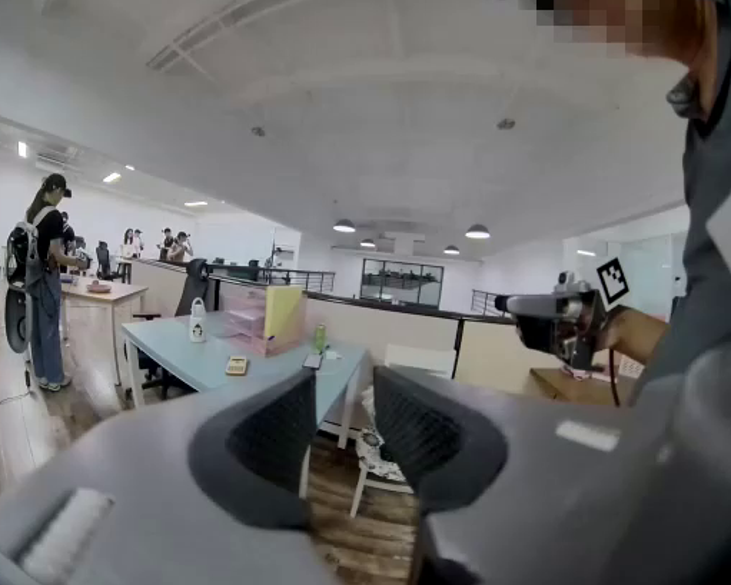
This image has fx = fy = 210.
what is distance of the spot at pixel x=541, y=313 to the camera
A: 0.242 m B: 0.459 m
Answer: A
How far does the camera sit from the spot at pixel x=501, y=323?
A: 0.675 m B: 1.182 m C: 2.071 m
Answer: B
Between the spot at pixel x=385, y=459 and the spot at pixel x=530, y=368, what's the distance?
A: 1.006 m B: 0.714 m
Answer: A
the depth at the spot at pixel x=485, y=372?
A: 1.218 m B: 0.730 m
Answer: A
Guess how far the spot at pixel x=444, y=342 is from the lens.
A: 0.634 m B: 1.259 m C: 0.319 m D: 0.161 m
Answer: B
